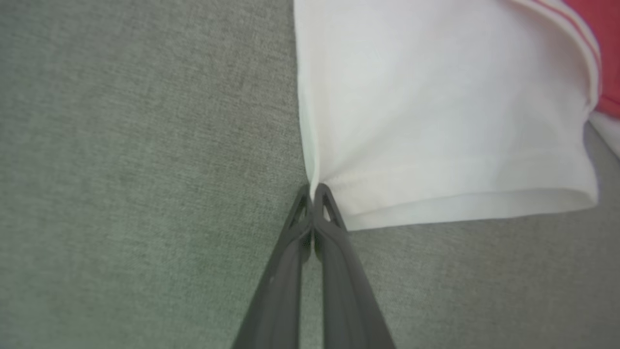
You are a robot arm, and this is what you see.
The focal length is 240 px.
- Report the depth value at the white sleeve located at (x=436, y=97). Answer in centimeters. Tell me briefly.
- 10.6 cm from the camera.
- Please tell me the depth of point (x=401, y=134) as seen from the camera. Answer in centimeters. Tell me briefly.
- 10.4 cm or so.
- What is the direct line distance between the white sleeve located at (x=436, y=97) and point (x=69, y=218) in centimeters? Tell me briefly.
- They're about 16.5 cm apart.
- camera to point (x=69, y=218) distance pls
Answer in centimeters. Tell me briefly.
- 8.8 cm from the camera.
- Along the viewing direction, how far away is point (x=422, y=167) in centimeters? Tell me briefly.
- It's roughly 10.7 cm from the lens.
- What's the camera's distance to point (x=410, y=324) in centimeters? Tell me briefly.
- Estimated at 11.6 cm.
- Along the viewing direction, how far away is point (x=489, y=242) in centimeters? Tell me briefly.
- Looks like 11.8 cm.
